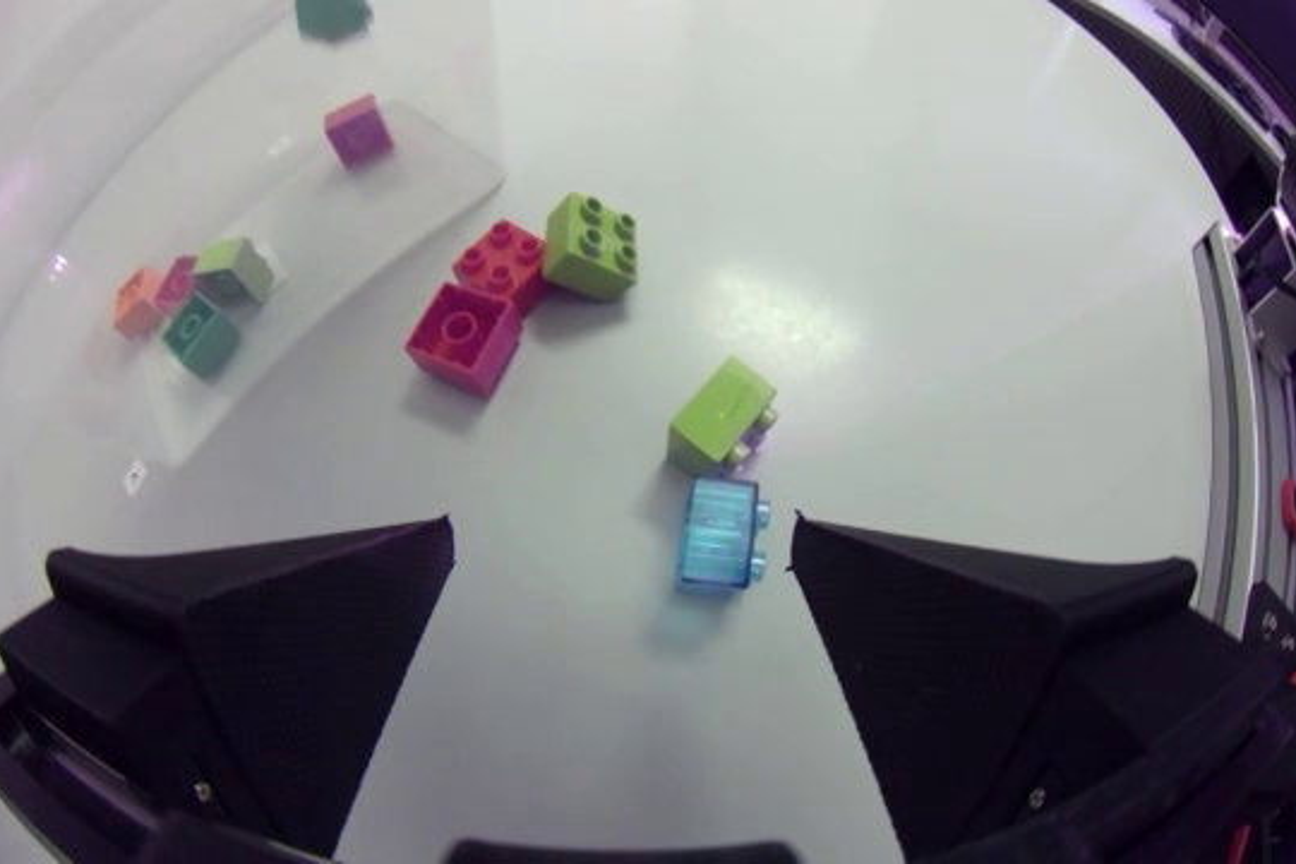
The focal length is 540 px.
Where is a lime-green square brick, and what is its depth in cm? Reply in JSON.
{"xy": [591, 231], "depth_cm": 19.3}
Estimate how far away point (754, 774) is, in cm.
14.2
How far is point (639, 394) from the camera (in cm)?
20.0
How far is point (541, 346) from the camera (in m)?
0.211
